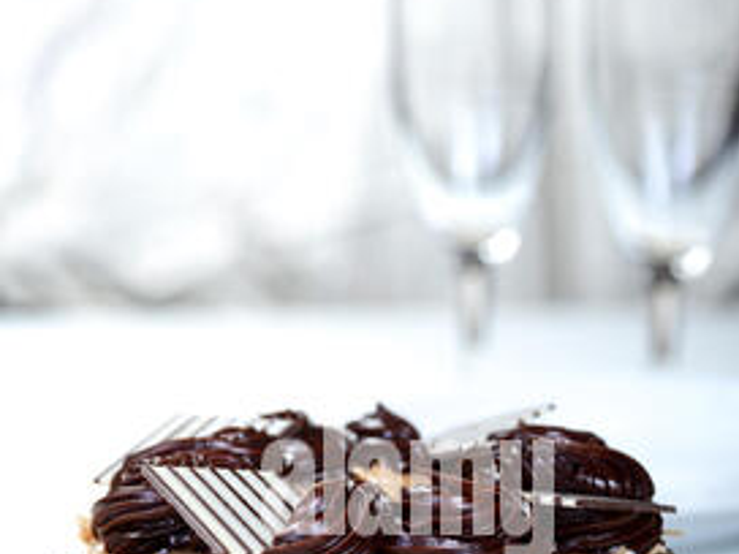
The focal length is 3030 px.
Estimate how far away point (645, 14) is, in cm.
119.7
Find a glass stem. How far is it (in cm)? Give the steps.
Position in the image: (474, 297)
Edge pixels: (474, 251), (474, 346)
Size in pixels = 346 - 251 = 95 px
Actual size ~ 4.1 cm
Distance from the camera = focal length * actual size / size in pixels = 3030 * 4.1 / 95 = 130.8 cm
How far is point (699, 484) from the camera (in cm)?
103.8
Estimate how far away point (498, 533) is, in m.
0.783
